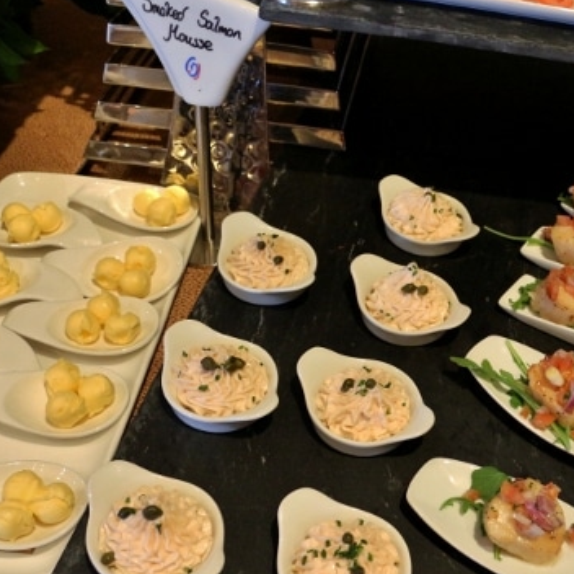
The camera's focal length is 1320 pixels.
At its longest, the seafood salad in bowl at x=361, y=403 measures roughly 80mm.
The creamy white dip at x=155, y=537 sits 665mm from the camera.
